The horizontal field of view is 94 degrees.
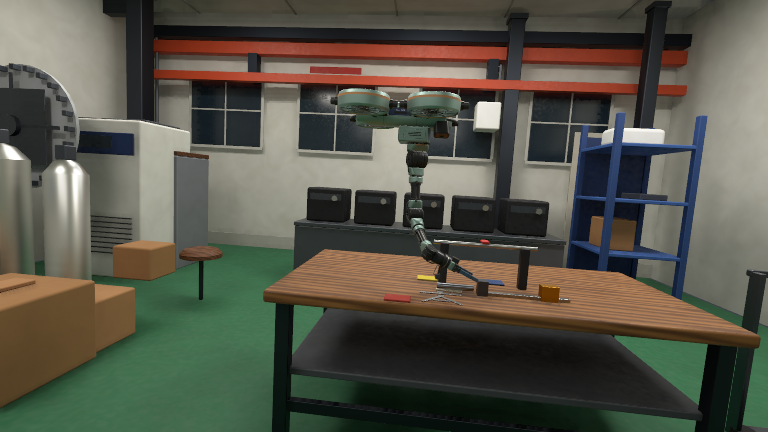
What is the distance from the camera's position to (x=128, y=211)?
163.84 inches

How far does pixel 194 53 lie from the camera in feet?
20.553

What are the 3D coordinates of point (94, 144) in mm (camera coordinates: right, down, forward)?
(-3302, -815, 4096)

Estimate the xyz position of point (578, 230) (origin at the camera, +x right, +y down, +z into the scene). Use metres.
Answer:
(2.585, 0.193, 4.773)

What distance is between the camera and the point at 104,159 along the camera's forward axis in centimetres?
413.4

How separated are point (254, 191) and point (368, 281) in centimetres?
523.2

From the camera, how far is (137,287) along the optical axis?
3.978 metres

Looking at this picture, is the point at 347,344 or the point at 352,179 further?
the point at 352,179

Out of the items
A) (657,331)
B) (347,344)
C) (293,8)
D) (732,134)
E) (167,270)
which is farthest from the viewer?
(293,8)

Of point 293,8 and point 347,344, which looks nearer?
point 347,344

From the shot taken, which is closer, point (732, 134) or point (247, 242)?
point (732, 134)

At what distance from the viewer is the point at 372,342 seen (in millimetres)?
2074

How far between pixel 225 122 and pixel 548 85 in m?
5.426

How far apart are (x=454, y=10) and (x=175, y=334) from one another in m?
5.814

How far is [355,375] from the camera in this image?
1725mm

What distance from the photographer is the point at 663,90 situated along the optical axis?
17.551 ft

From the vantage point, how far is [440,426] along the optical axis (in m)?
1.683

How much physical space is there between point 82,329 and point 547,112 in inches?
246.99

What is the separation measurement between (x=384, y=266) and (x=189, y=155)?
3.881 metres

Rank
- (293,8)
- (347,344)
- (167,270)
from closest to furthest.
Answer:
1. (347,344)
2. (167,270)
3. (293,8)

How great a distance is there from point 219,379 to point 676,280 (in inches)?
178.72

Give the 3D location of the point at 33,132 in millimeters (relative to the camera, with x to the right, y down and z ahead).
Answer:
(-3351, -798, 3433)

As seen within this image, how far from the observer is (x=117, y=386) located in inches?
85.61
